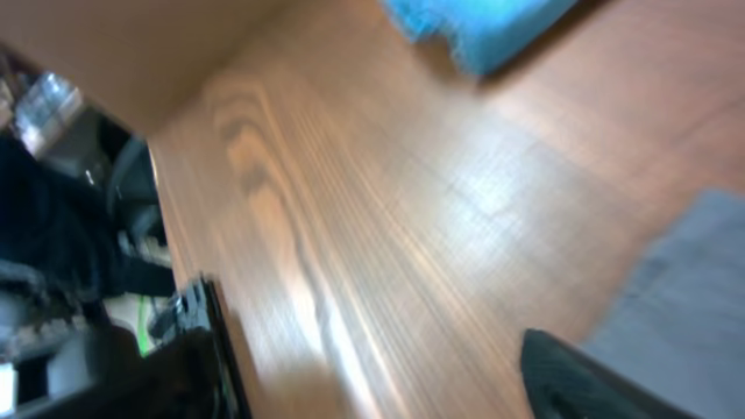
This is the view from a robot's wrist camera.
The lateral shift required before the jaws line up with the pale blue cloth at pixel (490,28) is 10.8 centimetres to the right.
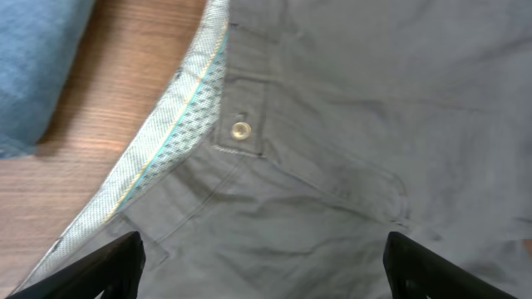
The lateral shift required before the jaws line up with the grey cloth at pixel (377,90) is 10.9 centimetres to the right.
